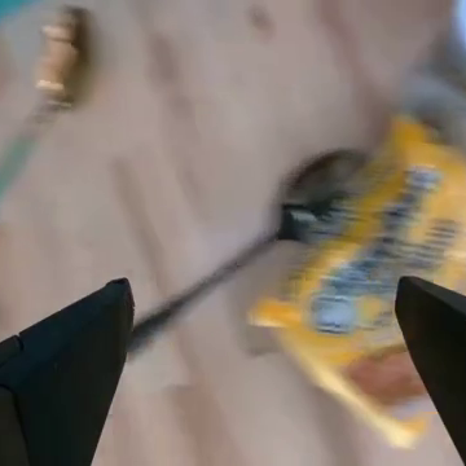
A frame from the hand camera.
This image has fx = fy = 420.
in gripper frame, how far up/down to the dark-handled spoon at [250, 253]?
0.050 meters down.

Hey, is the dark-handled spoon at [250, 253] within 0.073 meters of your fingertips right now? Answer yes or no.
No.

